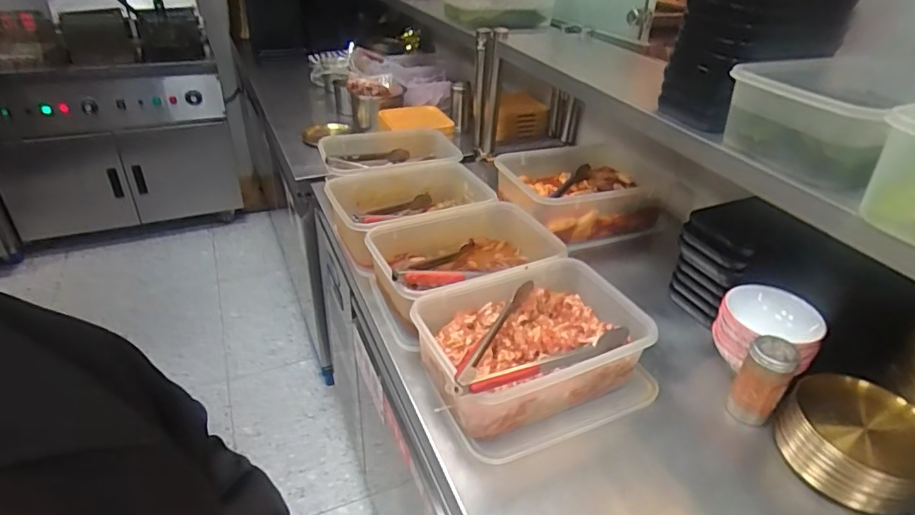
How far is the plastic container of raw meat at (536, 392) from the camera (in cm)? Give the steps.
Edges: (433, 386), (642, 310)
Physical span ~ 31.8 cm
Apparent span = sqrt((642 - 433)**2 + (386 - 310)**2) = 222 px
Focal length ~ 530 px
Depth = focal length * physical span / apparent span = 530 * 31.8 / 222 = 75.9 cm
